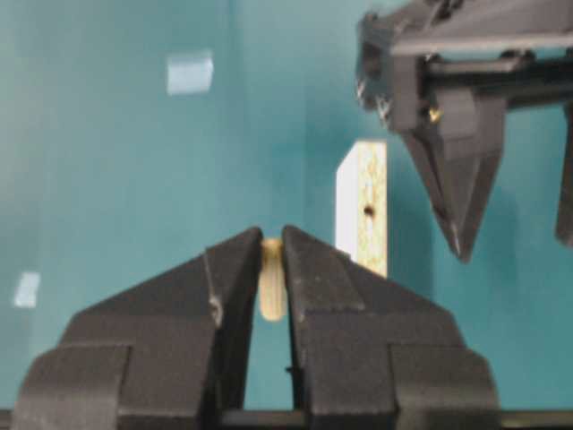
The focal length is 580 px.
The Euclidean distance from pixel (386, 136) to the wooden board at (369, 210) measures 0.072m.
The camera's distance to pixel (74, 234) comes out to 0.346m.
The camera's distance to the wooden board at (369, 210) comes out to 0.322m.
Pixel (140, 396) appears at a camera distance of 0.078m.
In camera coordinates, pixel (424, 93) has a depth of 0.243m.
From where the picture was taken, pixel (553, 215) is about 0.365m away.
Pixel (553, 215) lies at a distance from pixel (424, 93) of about 0.172m.
